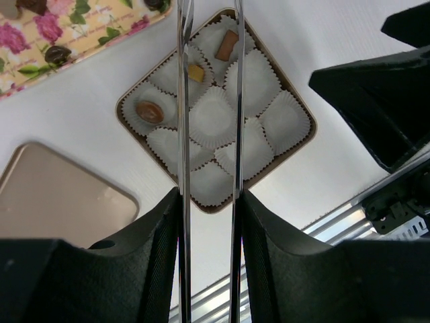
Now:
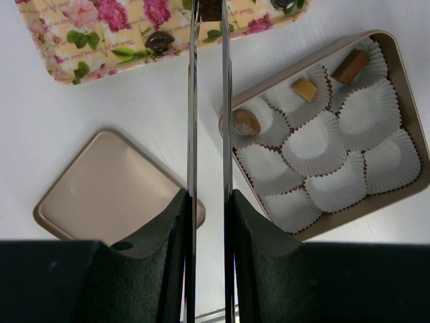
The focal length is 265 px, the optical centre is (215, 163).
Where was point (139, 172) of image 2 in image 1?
[68, 178]
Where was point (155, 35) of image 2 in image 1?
[50, 49]
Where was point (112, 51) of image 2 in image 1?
[18, 71]
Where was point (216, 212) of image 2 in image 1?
[148, 203]
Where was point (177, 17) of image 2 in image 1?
[69, 32]
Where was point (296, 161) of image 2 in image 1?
[206, 138]
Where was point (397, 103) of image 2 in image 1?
[271, 68]
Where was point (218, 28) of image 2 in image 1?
[106, 35]
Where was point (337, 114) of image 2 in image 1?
[223, 87]
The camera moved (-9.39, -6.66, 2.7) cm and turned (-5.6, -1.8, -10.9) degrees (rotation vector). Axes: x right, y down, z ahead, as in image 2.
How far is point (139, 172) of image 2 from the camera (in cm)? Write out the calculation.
In image 1: (68, 178)
Lens distortion: small
Without the rotation = (68, 178) rotated by (5.6, 1.8, 10.9) degrees = (80, 125)
Shift in x = 80 - 139 = -59 px
Pixels from centre = 80 - 215 = -135 px
Depth = (focal length × move right - pixels from centre × move ahead) / shift = (265 × (-9.39) - (-135) × 2.7) / (-59) = (-2488.35 - (-364.5)) / (-59) = -2123.85 / (-59) = 36.0 cm
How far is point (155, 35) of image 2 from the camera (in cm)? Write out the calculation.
In image 1: (50, 49)
Lens distortion: small
Without the rotation = (50, 49) rotated by (5.6, 1.8, 10.9) degrees = (80, -11)
Shift in x = 80 - 155 = -75 px
Pixels from centre = 80 - 215 = -135 px
Depth = (focal length × move right - pixels from centre × move ahead) / shift = (265 × (-9.39) - (-135) × 2.7) / (-75) = (-2488.35 - (-364.5)) / (-75) = -2123.85 / (-75) = 28.3 cm
